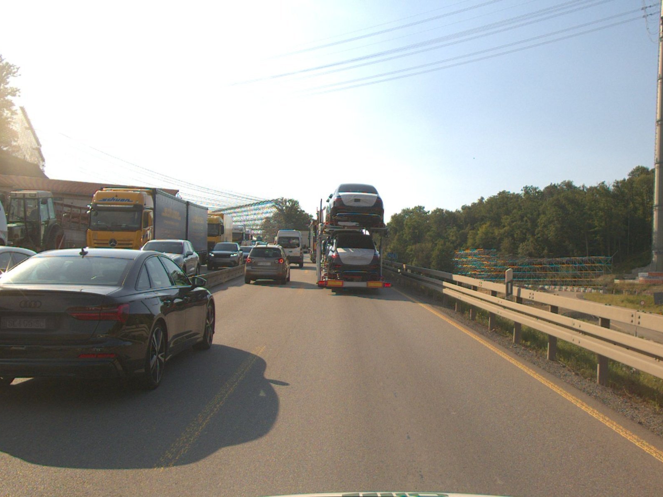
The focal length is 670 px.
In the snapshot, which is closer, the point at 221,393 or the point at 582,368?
the point at 221,393

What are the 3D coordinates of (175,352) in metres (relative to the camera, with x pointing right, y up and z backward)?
(-1.84, -1.17, -8.01)

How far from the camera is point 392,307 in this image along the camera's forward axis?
17.5 meters

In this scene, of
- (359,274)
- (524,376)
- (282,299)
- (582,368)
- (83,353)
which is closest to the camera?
(83,353)

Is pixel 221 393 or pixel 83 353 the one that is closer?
pixel 83 353

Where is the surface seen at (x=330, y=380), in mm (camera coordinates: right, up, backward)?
(-13, -1454, -7748)

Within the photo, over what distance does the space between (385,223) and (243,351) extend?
1394 centimetres

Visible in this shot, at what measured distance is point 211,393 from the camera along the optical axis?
23.1ft

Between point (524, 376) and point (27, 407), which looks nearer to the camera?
point (27, 407)

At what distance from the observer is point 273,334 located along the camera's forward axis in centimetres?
1193

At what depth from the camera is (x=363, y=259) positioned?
2252 centimetres

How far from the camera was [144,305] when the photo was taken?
6.65m

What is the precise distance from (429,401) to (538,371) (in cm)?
246

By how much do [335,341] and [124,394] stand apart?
17.4 ft

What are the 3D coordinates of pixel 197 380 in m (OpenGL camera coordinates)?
(-1.51, -1.43, -7.65)

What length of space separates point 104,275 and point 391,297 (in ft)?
51.9

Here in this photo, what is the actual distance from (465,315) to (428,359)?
289 inches

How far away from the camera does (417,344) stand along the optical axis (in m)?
10.8

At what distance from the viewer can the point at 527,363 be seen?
9.06m

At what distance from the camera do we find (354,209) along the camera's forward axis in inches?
880

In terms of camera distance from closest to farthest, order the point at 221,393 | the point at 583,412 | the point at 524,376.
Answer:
the point at 583,412 → the point at 221,393 → the point at 524,376

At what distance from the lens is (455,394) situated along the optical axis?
6.99m

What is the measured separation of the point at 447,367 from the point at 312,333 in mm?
3866
